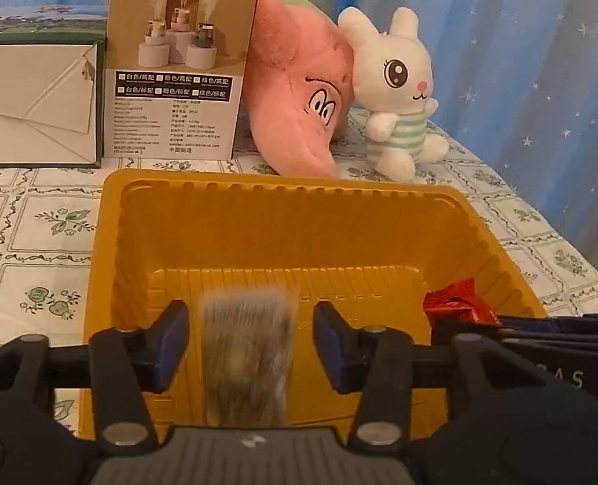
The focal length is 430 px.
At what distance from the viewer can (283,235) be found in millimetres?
307

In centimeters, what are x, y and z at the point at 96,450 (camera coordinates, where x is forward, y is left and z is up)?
(5.7, 3.0, -3.3)

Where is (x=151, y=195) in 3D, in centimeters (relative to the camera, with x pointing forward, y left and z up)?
(26.3, 9.3, 2.9)

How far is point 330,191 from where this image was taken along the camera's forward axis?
300mm

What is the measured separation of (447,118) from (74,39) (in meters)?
0.676

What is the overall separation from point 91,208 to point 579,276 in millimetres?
507

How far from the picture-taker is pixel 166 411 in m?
0.217

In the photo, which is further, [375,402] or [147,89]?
[147,89]

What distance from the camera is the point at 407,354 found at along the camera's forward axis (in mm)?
93

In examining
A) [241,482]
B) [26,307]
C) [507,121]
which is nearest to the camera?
[241,482]

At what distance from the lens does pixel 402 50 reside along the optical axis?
41.9cm

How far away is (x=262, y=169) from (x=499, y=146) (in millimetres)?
608

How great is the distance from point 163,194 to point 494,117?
72.9cm

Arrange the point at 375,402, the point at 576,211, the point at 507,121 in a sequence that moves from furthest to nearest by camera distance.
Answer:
the point at 576,211 → the point at 507,121 → the point at 375,402

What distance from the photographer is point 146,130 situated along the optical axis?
39.1 cm

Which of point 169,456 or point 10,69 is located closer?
point 169,456

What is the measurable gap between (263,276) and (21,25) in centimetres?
32.6

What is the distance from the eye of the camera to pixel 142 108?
1.233 feet

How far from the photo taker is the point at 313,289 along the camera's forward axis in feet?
1.037

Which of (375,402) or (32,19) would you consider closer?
(375,402)

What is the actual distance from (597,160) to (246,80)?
2.973 ft

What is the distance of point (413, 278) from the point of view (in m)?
0.350

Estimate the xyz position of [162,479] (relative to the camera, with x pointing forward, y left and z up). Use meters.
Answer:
(0.051, 0.018, -0.033)
